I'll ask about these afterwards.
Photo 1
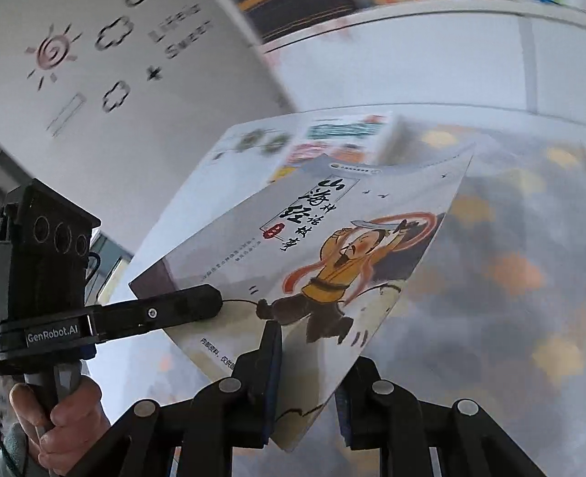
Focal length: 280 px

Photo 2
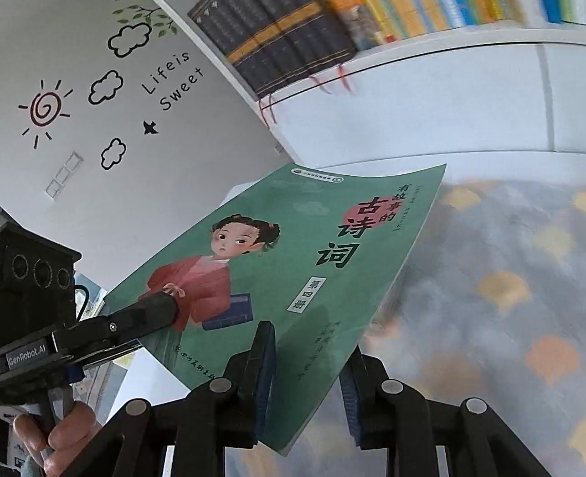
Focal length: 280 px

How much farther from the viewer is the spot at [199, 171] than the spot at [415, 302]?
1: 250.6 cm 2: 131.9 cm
2
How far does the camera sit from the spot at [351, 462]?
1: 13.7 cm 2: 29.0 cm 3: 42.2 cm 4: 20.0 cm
4
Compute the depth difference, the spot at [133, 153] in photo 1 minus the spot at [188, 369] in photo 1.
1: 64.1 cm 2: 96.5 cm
2
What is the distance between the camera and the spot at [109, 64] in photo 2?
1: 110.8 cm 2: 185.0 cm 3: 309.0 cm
1
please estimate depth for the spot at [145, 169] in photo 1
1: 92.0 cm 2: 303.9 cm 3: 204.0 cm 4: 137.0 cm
4
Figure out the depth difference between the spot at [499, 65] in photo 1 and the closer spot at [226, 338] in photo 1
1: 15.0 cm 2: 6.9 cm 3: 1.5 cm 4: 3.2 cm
1
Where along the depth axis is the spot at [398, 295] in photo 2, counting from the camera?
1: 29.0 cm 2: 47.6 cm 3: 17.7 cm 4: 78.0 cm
1
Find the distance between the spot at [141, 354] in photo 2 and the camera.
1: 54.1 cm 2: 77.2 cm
1
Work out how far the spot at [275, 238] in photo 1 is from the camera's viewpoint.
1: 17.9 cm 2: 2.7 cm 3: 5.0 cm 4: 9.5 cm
1
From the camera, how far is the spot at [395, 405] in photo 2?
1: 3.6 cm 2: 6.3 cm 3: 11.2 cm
2
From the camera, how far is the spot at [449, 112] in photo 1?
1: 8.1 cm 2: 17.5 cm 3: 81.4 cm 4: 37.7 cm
4
